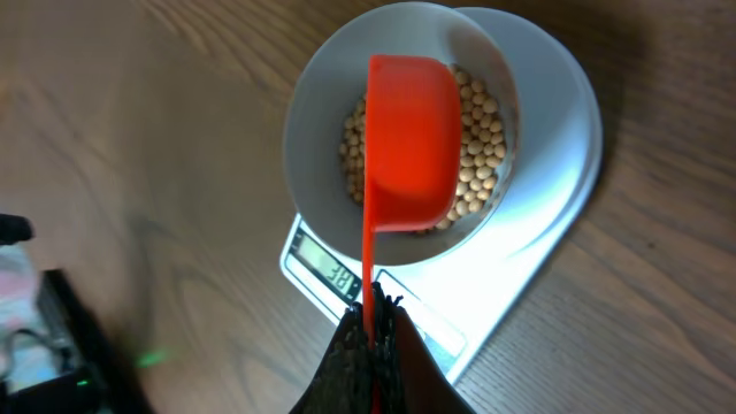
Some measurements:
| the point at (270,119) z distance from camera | 321 mm |
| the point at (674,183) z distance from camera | 181 mm |
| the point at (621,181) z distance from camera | 191 mm |
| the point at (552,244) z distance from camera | 189 mm |
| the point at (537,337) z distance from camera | 211 mm |
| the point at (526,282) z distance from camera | 195 mm |
